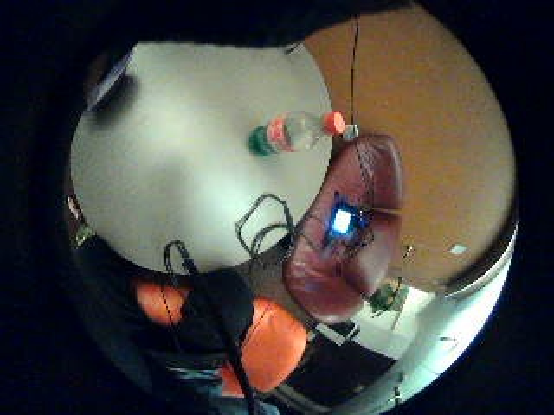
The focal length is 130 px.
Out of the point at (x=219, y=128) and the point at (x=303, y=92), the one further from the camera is the point at (x=303, y=92).
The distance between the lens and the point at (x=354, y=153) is 61 cm.
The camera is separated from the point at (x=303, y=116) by 19 cm.
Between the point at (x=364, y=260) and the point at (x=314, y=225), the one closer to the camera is the point at (x=314, y=225).
